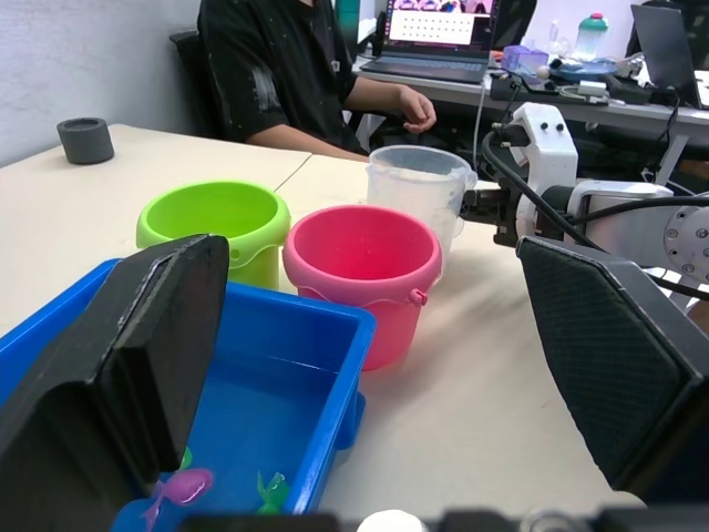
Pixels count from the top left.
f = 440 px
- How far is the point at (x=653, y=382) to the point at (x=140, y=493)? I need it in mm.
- 79 mm
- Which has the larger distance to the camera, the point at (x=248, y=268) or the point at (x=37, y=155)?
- the point at (x=37, y=155)
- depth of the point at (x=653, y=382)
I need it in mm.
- 61 mm
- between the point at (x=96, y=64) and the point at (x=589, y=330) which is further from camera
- the point at (x=96, y=64)
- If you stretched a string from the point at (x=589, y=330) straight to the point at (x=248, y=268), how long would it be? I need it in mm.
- 284 mm
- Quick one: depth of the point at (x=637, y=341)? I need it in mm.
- 63 mm
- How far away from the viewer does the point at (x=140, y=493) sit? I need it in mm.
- 69 mm
